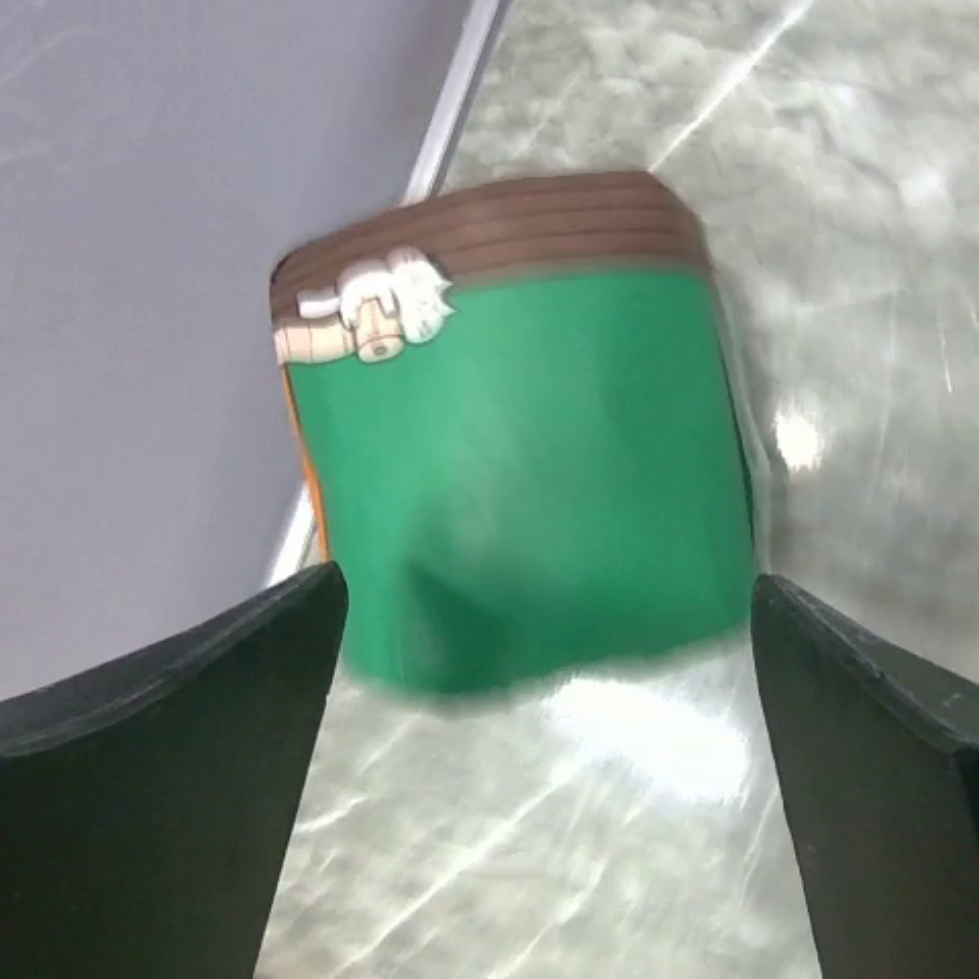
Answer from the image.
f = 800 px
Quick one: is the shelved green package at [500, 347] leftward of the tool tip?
yes
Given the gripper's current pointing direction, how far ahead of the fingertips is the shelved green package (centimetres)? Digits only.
5.0
